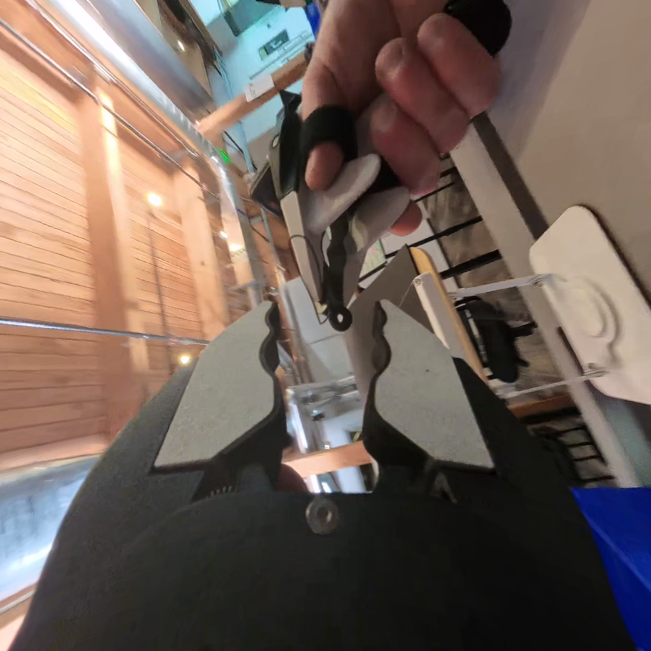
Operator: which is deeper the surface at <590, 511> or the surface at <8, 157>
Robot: The farther one is the surface at <8, 157>.
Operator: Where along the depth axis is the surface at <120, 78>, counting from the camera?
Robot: That's 295.2 cm.
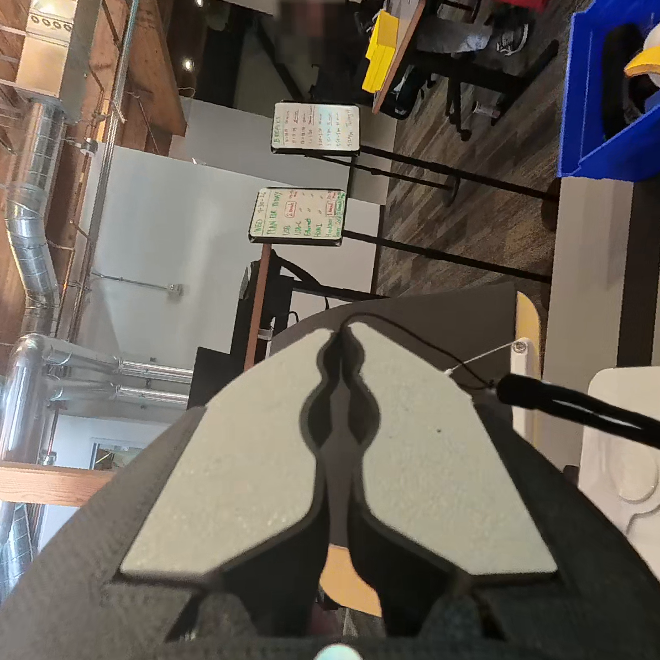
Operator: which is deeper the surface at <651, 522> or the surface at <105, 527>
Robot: The farther one is the surface at <651, 522>.
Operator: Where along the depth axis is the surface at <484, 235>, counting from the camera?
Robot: That's 258.8 cm.
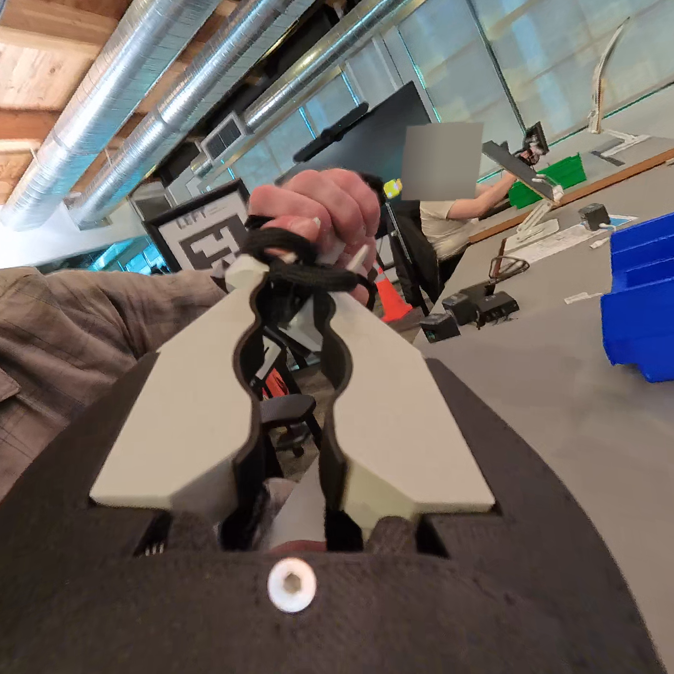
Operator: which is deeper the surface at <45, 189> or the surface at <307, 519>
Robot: The farther one is the surface at <45, 189>.
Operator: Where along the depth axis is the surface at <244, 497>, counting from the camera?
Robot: That's 7.6 cm.
